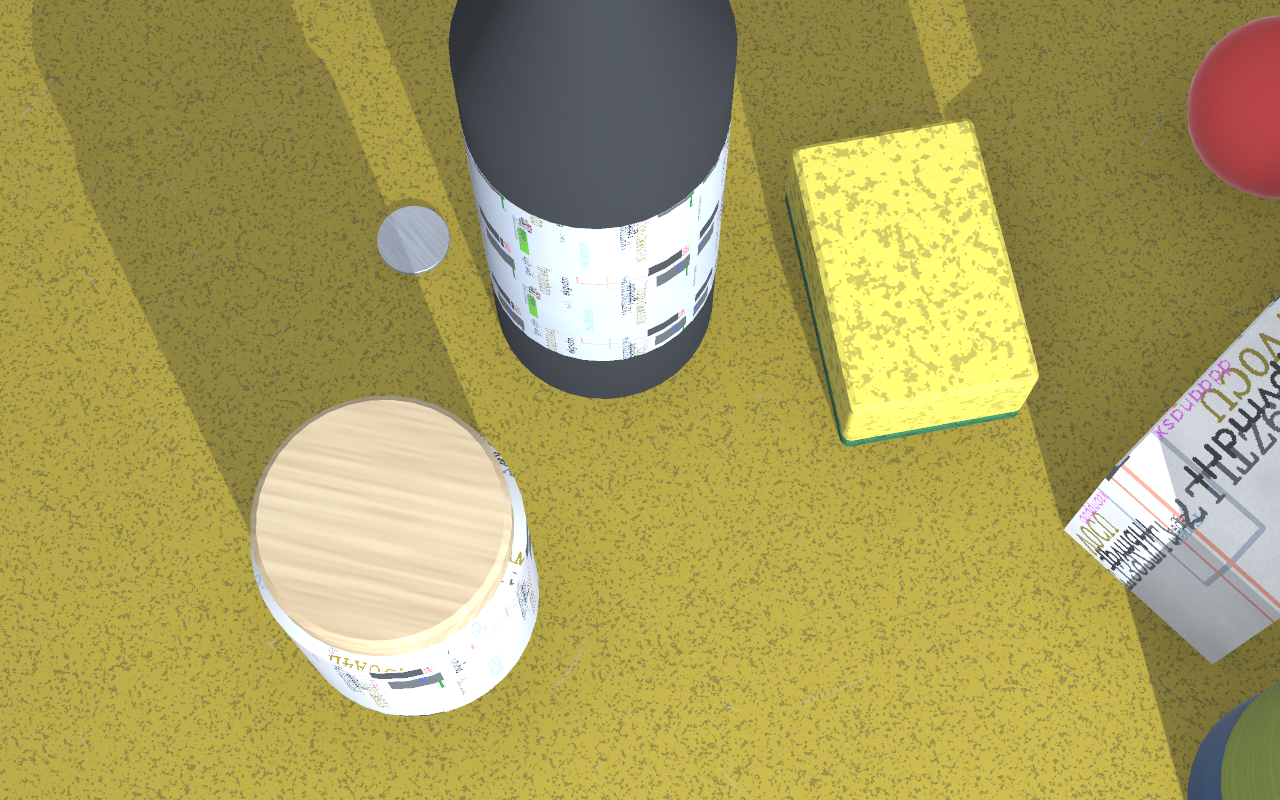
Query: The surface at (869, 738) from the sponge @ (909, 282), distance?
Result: Approx. 150 millimeters
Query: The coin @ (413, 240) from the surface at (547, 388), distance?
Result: Approx. 72 millimeters
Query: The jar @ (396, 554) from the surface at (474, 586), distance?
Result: Approx. 24 millimeters
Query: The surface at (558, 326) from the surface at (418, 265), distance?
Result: Approx. 95 millimeters
